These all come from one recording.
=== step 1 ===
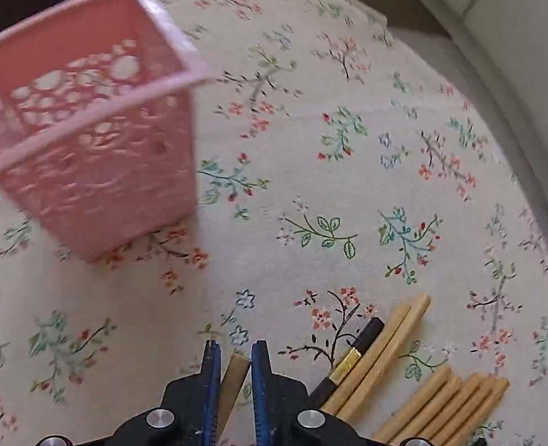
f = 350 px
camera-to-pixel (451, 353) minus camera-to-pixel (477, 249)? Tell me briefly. -29 millimetres.
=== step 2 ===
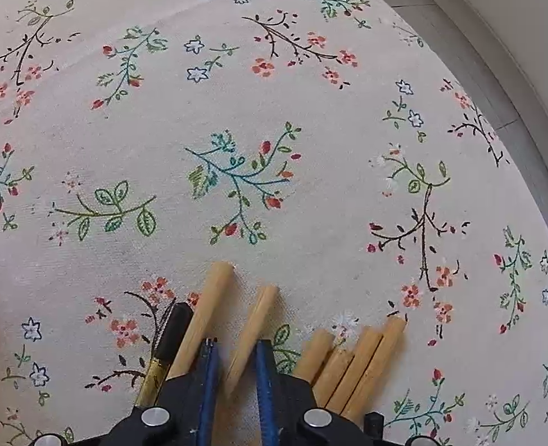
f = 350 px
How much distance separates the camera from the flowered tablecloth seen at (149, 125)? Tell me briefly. Somewhere near 132 millimetres.
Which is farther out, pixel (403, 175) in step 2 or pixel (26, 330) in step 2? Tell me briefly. Pixel (403, 175) in step 2 sits farther back.
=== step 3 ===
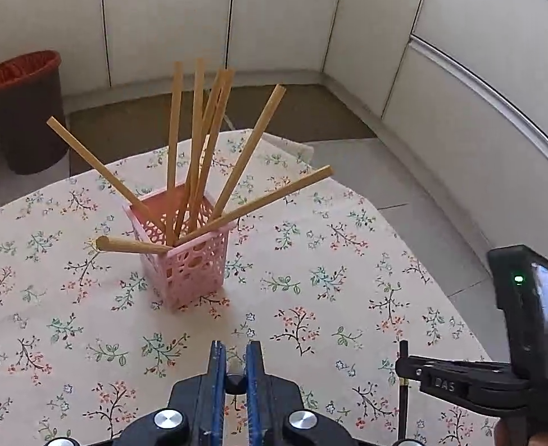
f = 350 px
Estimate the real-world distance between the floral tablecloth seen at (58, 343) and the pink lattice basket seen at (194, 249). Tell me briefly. Looks like 177 millimetres.
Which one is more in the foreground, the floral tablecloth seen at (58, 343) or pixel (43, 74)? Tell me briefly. the floral tablecloth seen at (58, 343)
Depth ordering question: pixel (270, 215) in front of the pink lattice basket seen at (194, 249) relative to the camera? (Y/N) N
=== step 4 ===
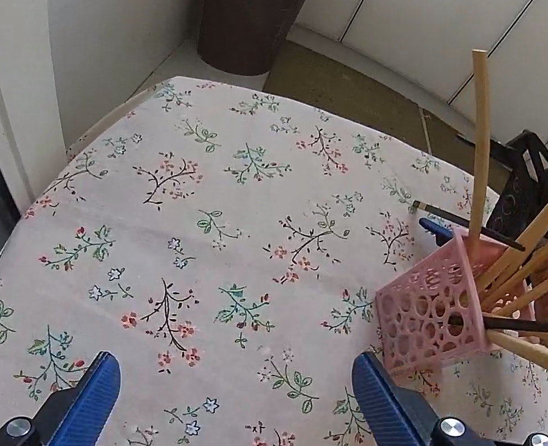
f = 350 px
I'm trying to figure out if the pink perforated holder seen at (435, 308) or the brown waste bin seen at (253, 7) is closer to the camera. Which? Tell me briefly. The pink perforated holder is closer.
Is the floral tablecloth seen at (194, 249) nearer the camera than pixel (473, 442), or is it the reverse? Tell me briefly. It's pixel (473, 442).
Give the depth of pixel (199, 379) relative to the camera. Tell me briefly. It's about 195 millimetres away.
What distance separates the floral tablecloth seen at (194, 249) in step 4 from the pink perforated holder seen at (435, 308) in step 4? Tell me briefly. The distance is about 170 millimetres.
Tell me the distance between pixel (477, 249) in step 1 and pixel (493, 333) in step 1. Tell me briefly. Estimated: 53 millimetres.
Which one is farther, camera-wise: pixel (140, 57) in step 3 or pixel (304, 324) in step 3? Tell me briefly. pixel (140, 57) in step 3
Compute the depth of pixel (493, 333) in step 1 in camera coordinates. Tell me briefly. Estimated at 175 millimetres.
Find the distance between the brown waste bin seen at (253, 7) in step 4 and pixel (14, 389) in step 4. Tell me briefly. Around 764 millimetres.
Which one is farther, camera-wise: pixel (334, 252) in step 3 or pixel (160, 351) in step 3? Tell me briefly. My answer is pixel (334, 252) in step 3.
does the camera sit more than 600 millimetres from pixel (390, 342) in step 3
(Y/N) N
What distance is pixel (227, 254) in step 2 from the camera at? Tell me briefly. It's roughly 125 millimetres from the lens.
